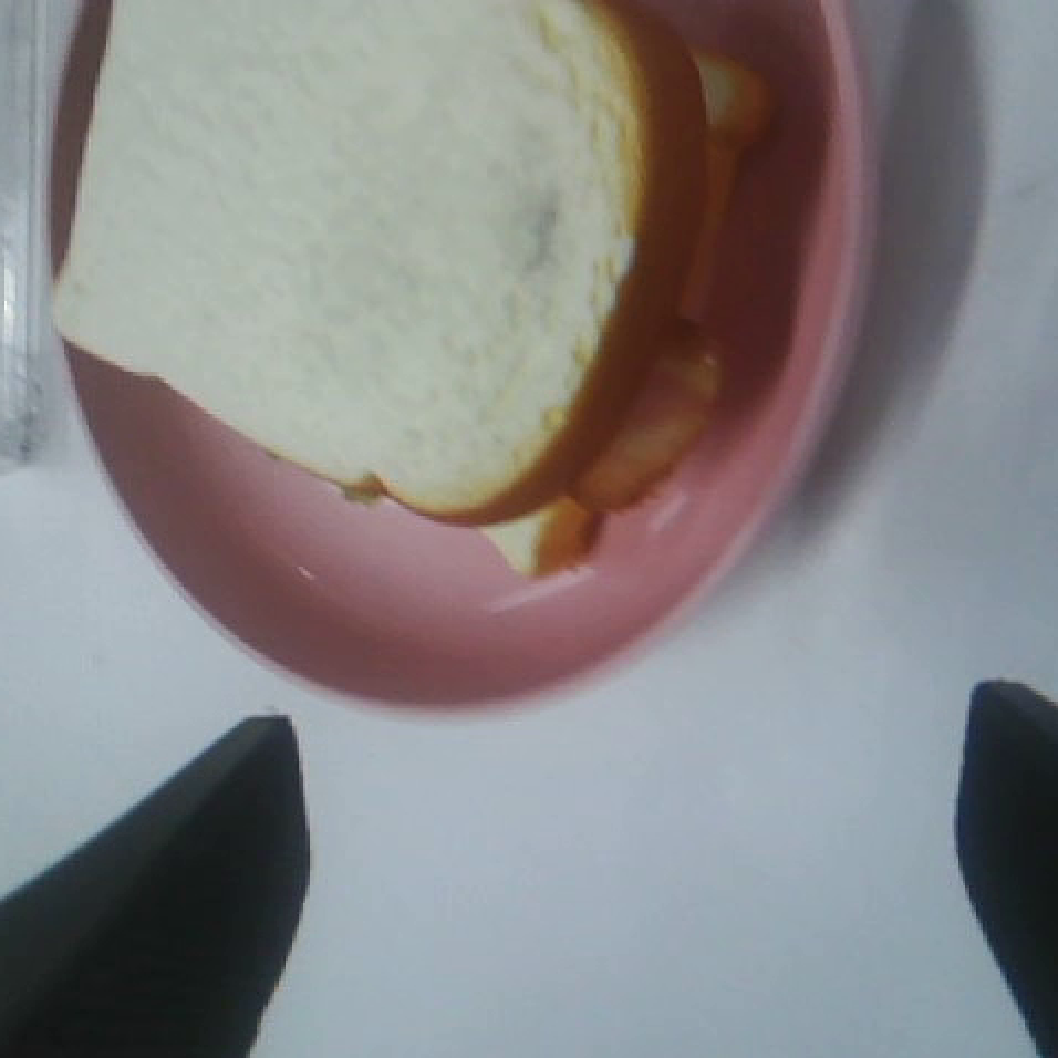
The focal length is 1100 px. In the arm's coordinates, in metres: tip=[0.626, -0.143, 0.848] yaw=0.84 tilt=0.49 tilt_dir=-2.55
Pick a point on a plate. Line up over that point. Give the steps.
Plate: pixel (377, 603)
Spot straight below the gripper: (855, 532)
Error right in the image ≈ -0.109 m
Error up in the image ≈ -0.031 m
Image right, in the arm's axes = (cos(yaw), sin(yaw)) = (cos(0.84), sin(0.84)) = (0.667, 0.745)
Image up, in the arm's axes = (-sin(yaw), cos(yaw)) = (-0.745, 0.667)
Move = error right · image right + error up · image up = -0.109 · (0.667, 0.745) + (-0.031) · (-0.745, 0.667) = (-0.050, -0.102) m
Target = tip + move = (0.626, -0.143) + (-0.050, -0.102) = (0.576, -0.245) m
Distance to move = √((-0.050)² + (-0.102)²) = 0.114 m
Lined up before moving (within 0.02 m)? 0.114 ≥ 0.02, so no
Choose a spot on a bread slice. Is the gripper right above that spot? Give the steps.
Bread slice: pixel (392, 231)
Spot straight below the gripper: (855, 532)
Error right in the image ≈ -0.071 m
Error up in the image ≈ 0.056 m
Image right, in the arm's axes = (cos(yaw), sin(yaw)) = (cos(0.84), sin(0.84)) = (0.667, 0.745)
Image up, in the arm's axes = (-sin(yaw), cos(yaw)) = (-0.745, 0.667)
Move = error right · image right + error up · image up = -0.071 · (0.667, 0.745) + 0.056 · (-0.745, 0.667) = (-0.089, -0.016) m
Target = tip + move = (0.626, -0.143) + (-0.089, -0.016) = (0.537, -0.159) m
Distance to move = √((-0.089)² + (-0.016)²) = 0.090 m
Lined up (within 0.02 m)? 0.090 ≥ 0.02, so no
